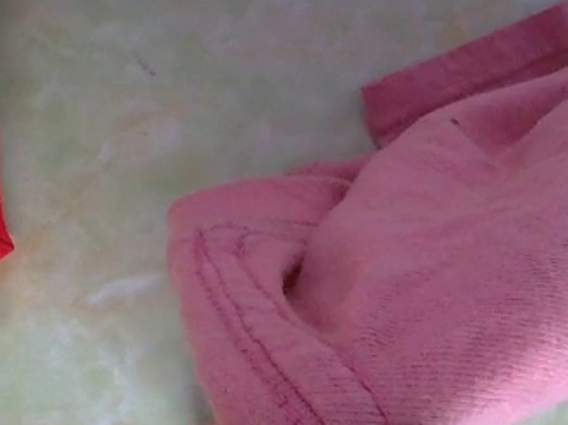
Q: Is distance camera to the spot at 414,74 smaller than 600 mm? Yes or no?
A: yes
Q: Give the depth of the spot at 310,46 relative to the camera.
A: 288 mm
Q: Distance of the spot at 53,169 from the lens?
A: 270 mm
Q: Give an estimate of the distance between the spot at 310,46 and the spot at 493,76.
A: 80 mm
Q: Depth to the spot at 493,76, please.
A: 297 mm
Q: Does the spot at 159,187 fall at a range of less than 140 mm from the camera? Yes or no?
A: no
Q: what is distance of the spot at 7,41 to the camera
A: 268 mm
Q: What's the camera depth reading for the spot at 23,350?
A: 268 mm
